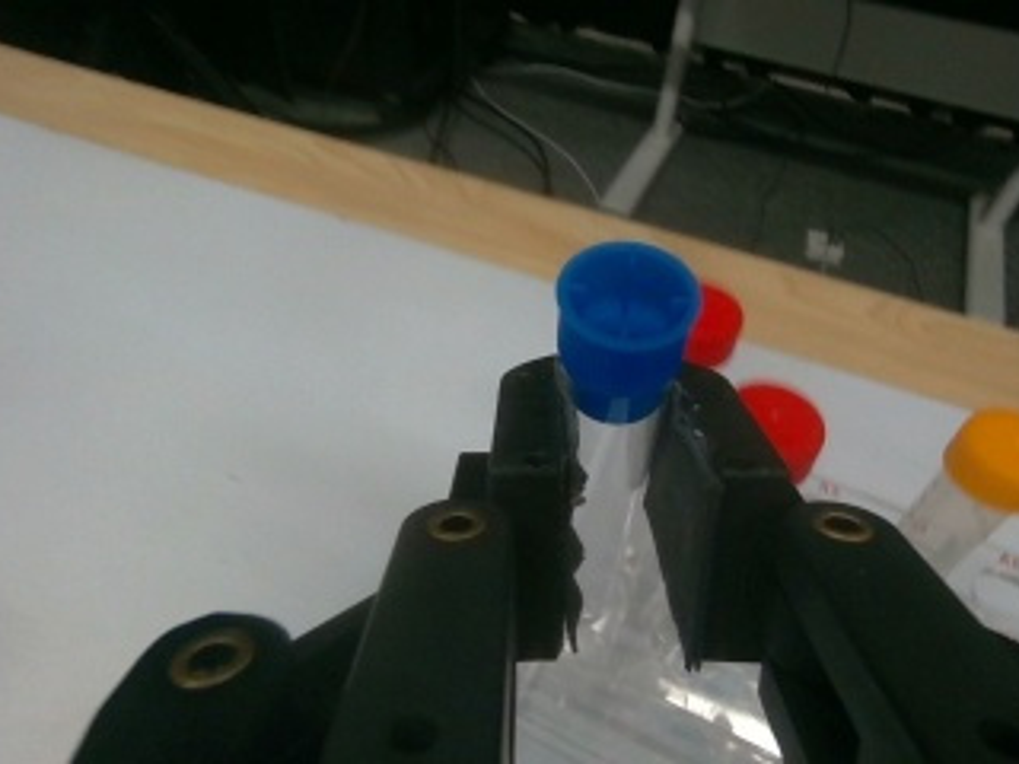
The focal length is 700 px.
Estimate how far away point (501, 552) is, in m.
0.066
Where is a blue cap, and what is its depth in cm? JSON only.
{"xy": [628, 326], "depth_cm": 6.6}
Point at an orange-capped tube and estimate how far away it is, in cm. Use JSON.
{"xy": [1001, 463], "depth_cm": 14.0}
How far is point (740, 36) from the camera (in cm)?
149.0
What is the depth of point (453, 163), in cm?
157.1
